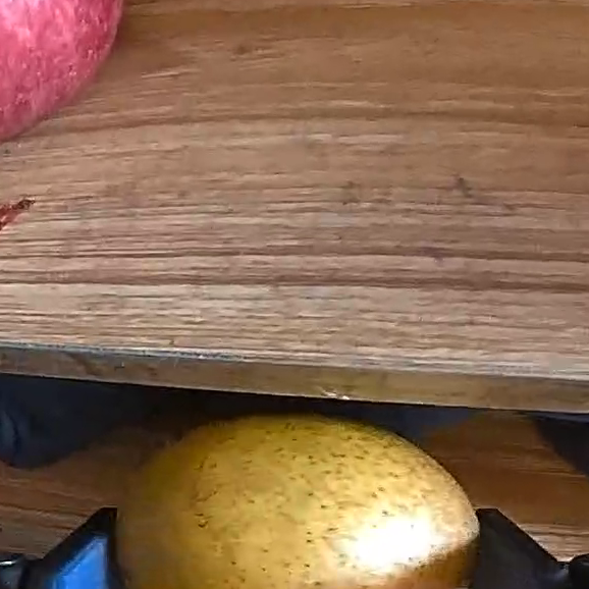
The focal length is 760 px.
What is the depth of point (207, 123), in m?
0.15
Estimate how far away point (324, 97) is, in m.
0.15
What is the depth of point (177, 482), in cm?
13.3
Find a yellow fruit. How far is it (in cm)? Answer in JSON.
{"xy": [285, 548], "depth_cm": 12.4}
